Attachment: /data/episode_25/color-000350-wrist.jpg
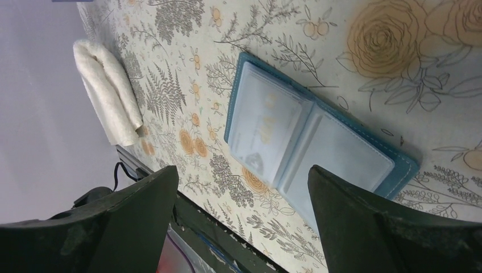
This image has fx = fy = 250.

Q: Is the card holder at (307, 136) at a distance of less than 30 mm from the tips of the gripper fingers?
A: No.
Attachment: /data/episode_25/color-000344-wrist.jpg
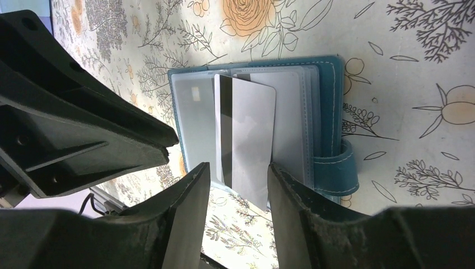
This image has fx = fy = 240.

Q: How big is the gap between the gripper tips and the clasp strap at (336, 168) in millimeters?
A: 57 mm.
